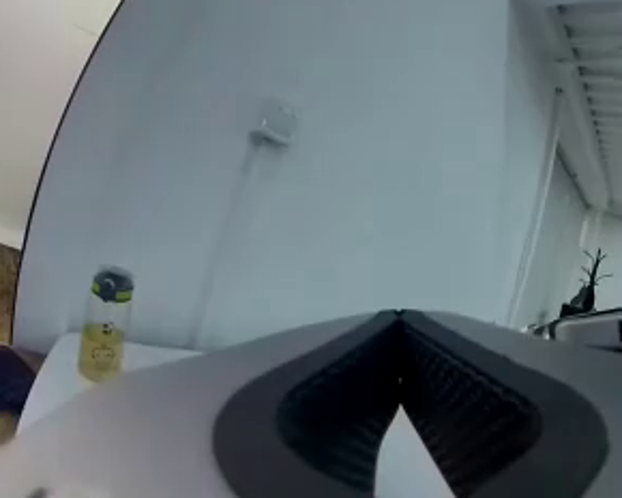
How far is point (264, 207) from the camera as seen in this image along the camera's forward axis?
732 millimetres

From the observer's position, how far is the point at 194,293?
0.706 m

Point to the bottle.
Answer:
(101, 327)

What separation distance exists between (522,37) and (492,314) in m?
1.582

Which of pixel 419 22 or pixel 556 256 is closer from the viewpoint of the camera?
pixel 419 22

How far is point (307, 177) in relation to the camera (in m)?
0.767

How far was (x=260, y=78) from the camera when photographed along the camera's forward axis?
24.41 inches

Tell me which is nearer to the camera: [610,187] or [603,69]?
[603,69]

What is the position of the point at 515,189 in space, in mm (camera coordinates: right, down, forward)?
(1101, -279, 1511)

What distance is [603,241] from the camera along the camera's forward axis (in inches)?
145.92

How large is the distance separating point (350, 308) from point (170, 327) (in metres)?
0.494

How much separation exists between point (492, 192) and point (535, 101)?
713mm

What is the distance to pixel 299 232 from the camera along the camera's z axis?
804 millimetres

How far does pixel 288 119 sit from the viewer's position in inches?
26.30

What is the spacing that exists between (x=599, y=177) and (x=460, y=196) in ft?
10.103

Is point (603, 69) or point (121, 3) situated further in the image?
point (603, 69)

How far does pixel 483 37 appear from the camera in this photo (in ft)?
3.221

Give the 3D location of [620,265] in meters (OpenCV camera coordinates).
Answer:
(4.406, 0.547, 3.484)
